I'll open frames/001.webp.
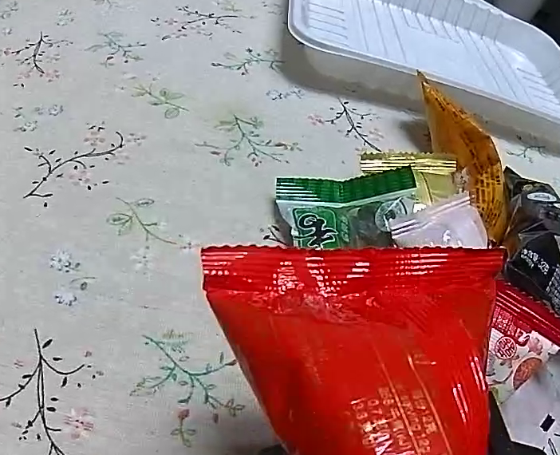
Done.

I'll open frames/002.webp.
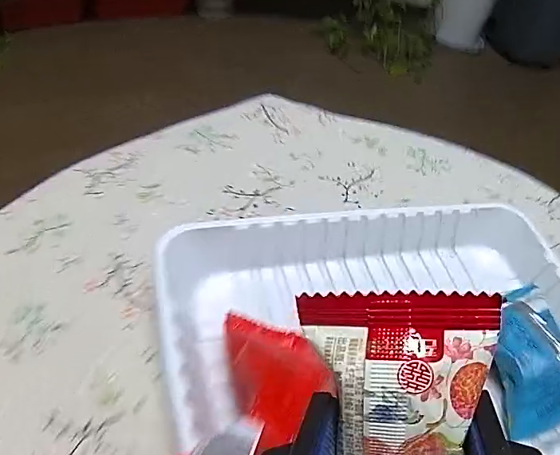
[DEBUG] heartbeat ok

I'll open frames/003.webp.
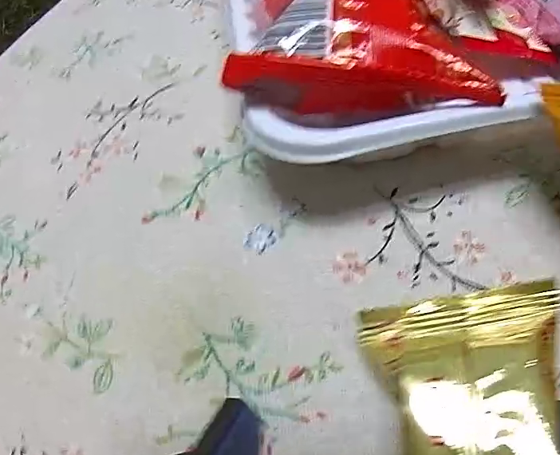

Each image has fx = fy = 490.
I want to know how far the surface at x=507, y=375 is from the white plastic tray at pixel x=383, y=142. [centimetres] 6.9
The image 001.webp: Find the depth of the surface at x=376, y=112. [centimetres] 29.6
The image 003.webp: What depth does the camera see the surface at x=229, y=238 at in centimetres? 15.7
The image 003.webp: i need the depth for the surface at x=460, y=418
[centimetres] 9.9
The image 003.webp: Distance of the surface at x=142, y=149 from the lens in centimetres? 19.1
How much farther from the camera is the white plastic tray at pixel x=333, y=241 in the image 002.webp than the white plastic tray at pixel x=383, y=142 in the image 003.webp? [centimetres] 20.4
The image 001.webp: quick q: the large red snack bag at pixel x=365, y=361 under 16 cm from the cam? Yes
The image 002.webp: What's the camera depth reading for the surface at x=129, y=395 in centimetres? 25.3
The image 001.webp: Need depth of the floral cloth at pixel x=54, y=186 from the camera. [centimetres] 20.3
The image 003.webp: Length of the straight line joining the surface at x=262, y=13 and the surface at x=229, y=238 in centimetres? 10.5
